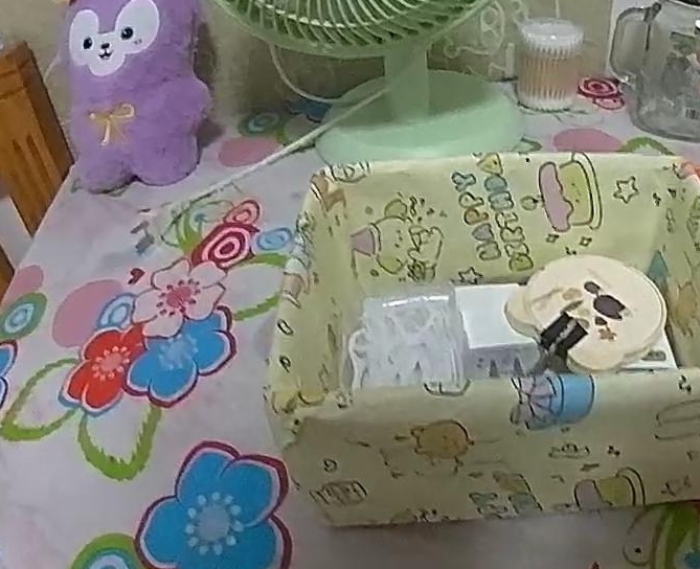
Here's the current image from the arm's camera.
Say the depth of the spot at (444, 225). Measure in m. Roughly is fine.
0.34m.
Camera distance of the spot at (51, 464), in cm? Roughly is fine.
35cm.
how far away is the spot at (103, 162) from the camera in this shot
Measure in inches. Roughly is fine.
21in.
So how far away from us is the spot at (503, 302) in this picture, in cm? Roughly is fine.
33cm.
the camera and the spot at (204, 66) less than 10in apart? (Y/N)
N.
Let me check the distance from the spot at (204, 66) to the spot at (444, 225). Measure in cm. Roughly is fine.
38cm.
